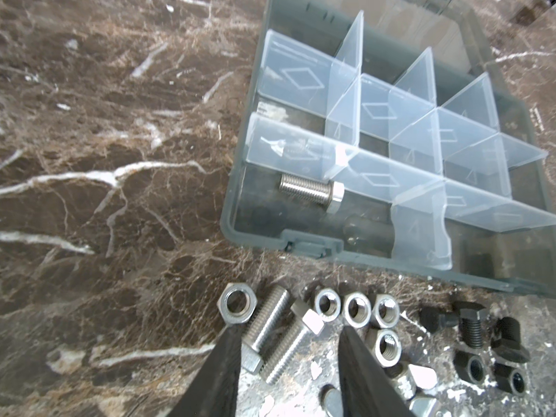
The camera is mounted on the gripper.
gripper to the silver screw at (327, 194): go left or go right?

right

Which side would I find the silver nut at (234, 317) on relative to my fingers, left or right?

left

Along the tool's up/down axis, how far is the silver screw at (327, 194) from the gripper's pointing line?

13 mm up

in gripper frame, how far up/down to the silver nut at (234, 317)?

40 mm down

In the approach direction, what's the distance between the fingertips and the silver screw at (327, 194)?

about 109 mm

